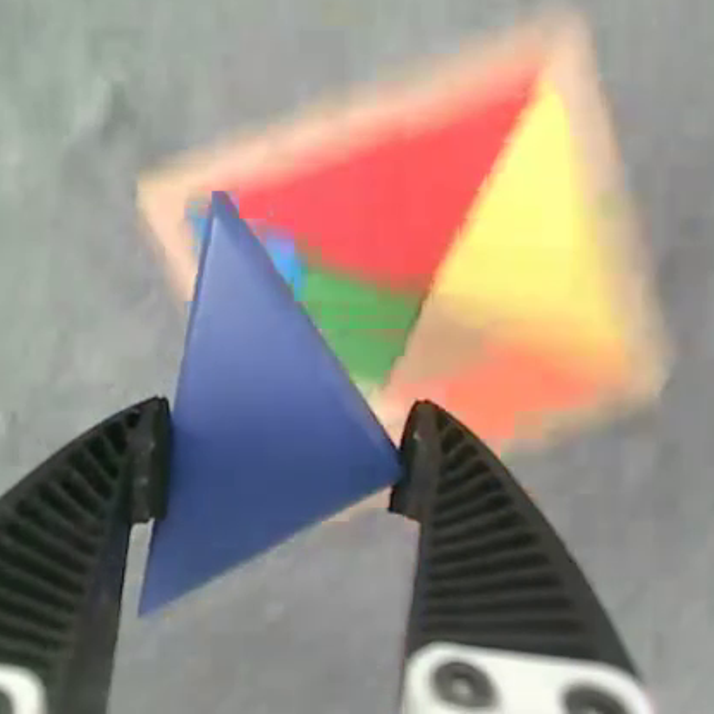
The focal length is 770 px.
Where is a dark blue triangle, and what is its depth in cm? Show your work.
Location: (248, 343)
Endpoints: (175, 403), (387, 437)
Span in the image = sqrt((387 - 175)**2 + (437 - 403)**2) = 215 px
Physical span ~ 3.4 cm
Depth = focal length * physical span / span in the image = 770 * 3.4 / 215 = 12.2 cm
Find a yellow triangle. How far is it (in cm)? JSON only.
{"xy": [532, 250], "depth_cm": 21.4}
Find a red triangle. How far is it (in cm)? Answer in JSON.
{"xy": [394, 198], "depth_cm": 20.6}
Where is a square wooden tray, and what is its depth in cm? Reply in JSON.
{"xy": [351, 110], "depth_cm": 20.3}
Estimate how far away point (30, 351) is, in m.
0.224
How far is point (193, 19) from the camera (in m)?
0.195
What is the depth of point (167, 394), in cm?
23.3
